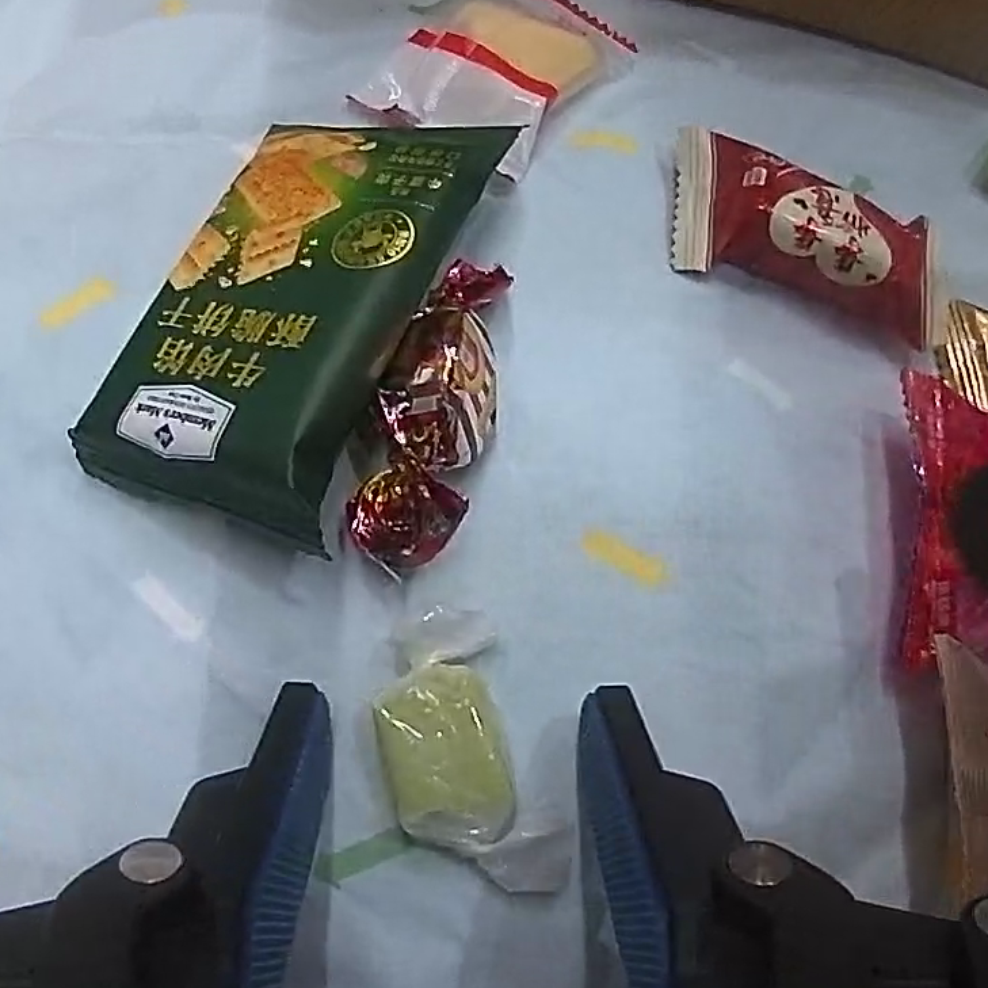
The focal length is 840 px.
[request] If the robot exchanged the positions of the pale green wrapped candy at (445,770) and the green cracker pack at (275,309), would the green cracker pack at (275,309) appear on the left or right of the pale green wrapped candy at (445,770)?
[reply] right
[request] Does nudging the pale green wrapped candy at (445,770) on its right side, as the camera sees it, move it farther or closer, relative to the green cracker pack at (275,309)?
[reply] closer
